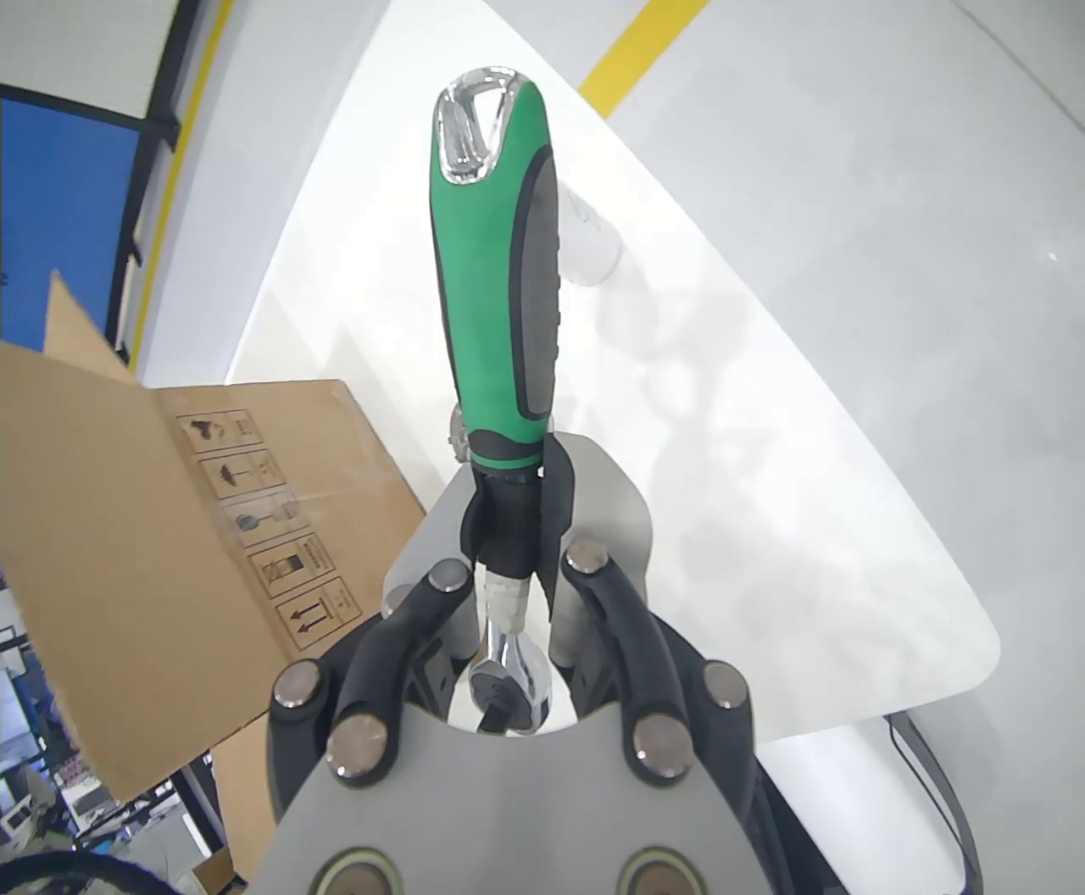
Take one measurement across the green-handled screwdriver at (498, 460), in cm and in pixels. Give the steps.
Actual size ~ 17.1 cm
Edge pixels: (490, 68), (504, 696)
Size in the image = sqrt((504 - 490)**2 + (696 - 68)**2) = 628 px
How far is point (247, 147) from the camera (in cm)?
139.8
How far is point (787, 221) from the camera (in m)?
0.660
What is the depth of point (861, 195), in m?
0.599
